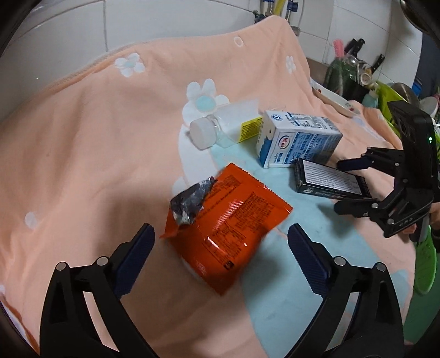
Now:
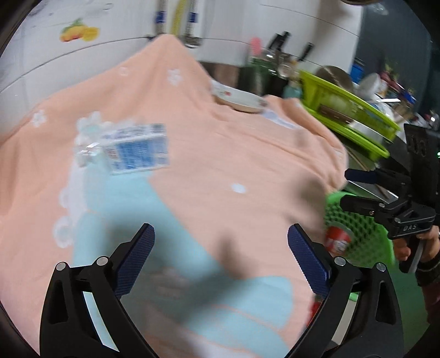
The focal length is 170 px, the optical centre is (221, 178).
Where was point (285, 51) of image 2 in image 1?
[360, 58]
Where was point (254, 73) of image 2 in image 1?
[338, 75]
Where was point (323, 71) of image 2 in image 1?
[398, 87]
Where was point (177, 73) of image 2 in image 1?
[291, 61]
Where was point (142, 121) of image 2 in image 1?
[263, 105]
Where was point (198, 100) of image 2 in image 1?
[310, 95]
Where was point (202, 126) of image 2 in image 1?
hidden
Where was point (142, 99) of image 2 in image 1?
[261, 79]
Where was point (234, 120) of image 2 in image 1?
[344, 123]
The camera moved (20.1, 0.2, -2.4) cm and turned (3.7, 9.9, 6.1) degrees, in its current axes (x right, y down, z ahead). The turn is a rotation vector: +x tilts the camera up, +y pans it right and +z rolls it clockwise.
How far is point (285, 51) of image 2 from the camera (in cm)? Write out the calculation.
Same point in image 1: (360, 58)
Lens distortion: too large to triangulate
Depth by eye ~ 59.5 cm
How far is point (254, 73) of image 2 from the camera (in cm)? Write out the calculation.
Same point in image 1: (338, 75)
Lens distortion: too large to triangulate
Depth by eye ~ 58.7 cm
